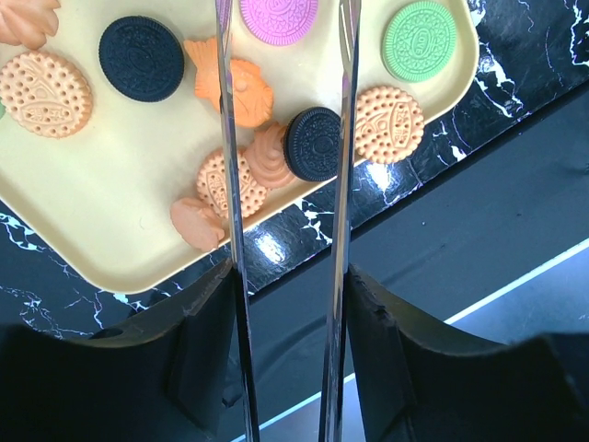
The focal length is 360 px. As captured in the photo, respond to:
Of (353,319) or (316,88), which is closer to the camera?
(353,319)

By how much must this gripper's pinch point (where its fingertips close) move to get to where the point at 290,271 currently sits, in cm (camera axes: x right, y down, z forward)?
(-0.3, 1.8, 14.0)

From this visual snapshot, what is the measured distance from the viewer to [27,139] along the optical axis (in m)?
0.226

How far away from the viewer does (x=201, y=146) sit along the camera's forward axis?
238 millimetres

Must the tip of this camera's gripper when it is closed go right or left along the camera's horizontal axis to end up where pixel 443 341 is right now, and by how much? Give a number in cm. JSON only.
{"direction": "right", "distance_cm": 3.1}

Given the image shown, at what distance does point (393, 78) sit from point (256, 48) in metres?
0.089

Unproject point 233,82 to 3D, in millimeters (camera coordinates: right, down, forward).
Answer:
(-37, -84, 211)

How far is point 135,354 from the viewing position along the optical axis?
55mm

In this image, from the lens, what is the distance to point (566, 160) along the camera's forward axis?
26.7 cm

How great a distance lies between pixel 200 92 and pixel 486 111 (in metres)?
0.194

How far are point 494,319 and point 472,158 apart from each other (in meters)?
0.159

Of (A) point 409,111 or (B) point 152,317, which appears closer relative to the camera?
(B) point 152,317

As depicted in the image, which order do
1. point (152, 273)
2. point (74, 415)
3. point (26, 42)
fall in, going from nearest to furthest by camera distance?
point (74, 415) < point (26, 42) < point (152, 273)

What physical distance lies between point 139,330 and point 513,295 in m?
0.333

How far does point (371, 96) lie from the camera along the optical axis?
0.737 ft

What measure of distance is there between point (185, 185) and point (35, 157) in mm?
96

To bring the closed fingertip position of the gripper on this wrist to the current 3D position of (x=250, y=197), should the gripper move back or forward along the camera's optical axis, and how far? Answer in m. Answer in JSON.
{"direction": "forward", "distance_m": 0.095}

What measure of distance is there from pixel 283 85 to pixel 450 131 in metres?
0.122

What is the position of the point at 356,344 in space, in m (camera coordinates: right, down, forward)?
(0.020, 0.040, 0.120)

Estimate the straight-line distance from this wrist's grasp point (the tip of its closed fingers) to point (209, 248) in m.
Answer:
0.114

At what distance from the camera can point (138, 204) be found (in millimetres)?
250

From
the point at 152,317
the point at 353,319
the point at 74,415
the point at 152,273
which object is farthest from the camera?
the point at 152,273

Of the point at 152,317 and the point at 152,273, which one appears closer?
the point at 152,317

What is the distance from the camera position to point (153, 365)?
0.201 feet

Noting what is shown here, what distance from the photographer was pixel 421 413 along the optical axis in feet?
0.207

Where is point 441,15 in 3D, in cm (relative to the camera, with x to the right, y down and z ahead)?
(8.6, -12.4, 21.1)

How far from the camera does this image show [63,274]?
0.888ft
